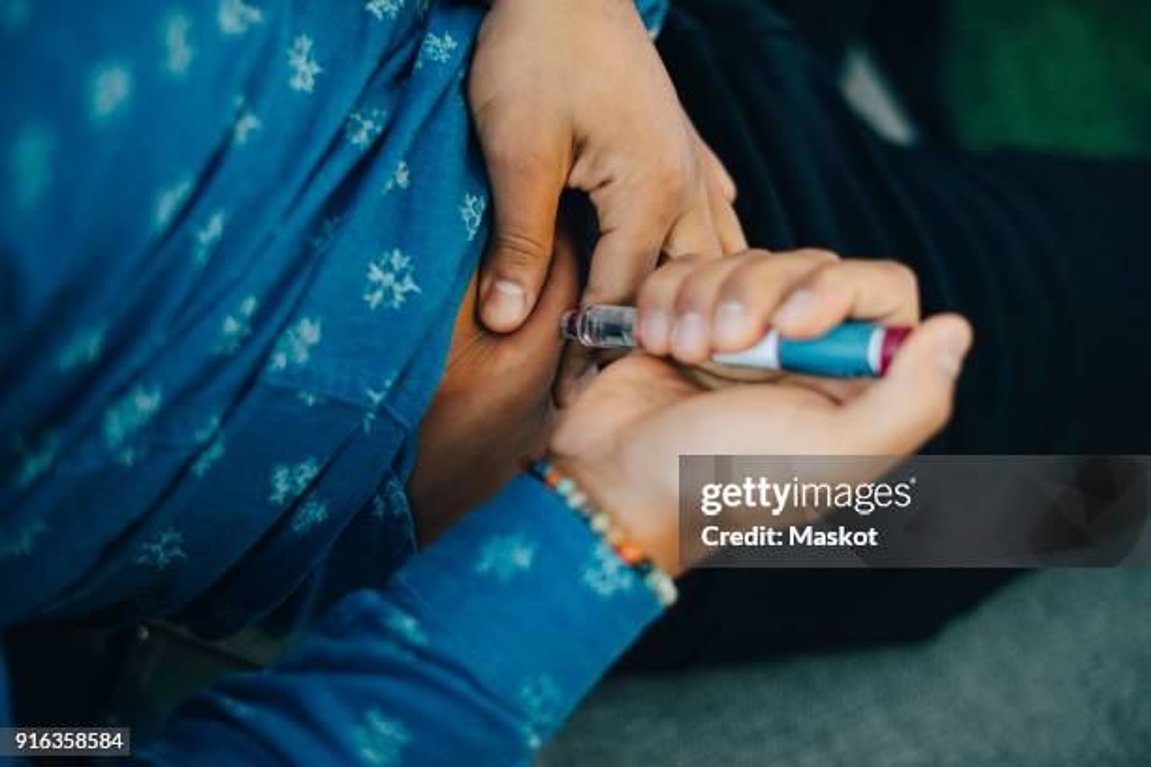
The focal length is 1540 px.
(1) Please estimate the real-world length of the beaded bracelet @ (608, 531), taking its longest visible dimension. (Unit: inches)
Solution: 2.8 inches
